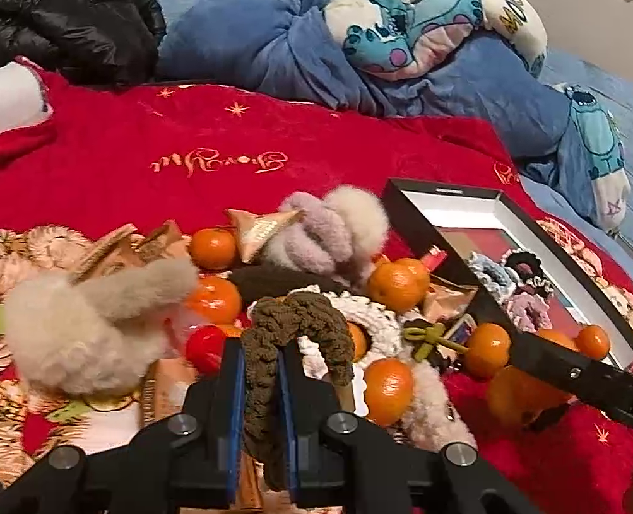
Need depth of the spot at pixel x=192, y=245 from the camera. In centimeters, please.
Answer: 28.1 cm.
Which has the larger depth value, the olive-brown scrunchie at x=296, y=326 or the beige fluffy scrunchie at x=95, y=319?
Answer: The beige fluffy scrunchie.
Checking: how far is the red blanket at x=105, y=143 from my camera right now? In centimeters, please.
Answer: 40.7 cm.
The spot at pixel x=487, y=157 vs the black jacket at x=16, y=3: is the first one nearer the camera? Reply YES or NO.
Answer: NO.
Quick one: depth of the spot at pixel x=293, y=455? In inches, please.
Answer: 2.9 in.
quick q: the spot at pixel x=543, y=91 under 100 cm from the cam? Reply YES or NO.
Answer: YES.
